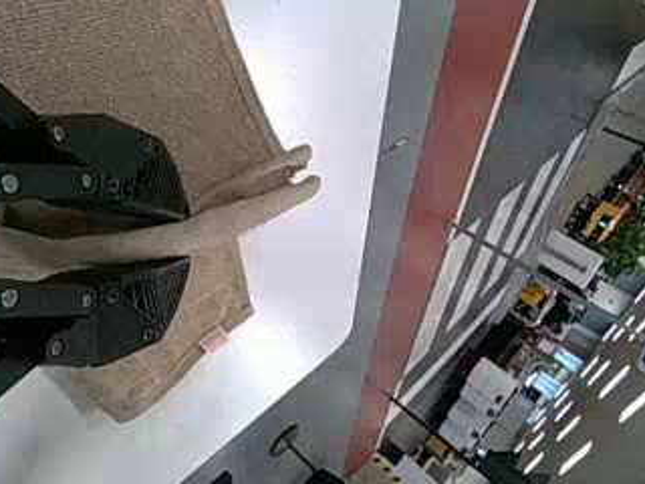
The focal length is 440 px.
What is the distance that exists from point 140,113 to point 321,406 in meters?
3.663

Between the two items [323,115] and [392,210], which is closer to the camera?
[323,115]

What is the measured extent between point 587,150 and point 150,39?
744.4 centimetres

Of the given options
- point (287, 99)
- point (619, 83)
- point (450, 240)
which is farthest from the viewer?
point (619, 83)

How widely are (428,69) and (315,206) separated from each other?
1857 millimetres

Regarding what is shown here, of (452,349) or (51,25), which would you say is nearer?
(51,25)

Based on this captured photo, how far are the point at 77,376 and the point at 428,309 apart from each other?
4483mm

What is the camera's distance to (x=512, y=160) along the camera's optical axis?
398.3 centimetres

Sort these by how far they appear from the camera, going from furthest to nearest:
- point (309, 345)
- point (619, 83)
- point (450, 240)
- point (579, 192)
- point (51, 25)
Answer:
point (579, 192), point (619, 83), point (450, 240), point (309, 345), point (51, 25)

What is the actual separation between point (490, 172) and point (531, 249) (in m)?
4.039

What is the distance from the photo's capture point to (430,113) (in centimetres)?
233.8

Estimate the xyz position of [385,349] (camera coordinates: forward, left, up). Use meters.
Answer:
(4.194, -0.615, -1.040)

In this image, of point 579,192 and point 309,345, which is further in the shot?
point 579,192

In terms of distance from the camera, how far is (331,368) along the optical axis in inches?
131.32

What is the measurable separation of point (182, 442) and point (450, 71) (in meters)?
2.230

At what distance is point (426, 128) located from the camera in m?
2.397

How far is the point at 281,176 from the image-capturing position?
38.9cm

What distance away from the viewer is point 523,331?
9.223 m

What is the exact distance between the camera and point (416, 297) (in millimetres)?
4030

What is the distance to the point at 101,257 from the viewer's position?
0.886 ft

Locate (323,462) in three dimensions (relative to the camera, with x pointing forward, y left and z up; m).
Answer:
(4.781, -0.015, -2.424)

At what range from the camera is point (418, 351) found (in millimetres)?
5264

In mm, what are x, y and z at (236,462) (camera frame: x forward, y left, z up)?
(2936, 571, -1480)
